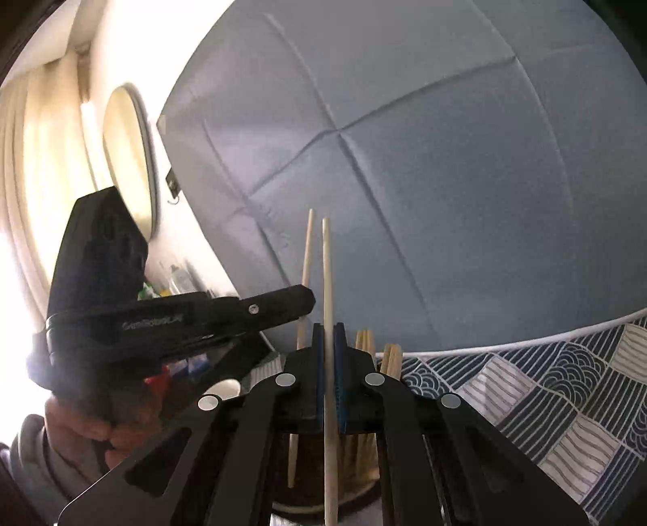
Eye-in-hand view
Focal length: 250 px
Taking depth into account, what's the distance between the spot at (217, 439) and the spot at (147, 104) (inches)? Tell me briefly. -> roughly 28.2 in
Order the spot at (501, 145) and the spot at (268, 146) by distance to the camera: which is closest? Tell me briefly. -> The spot at (501, 145), by the look of it.
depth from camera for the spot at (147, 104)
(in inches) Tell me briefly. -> 16.0 in or so.
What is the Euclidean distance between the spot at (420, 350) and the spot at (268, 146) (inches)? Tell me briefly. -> It's about 14.0 in.
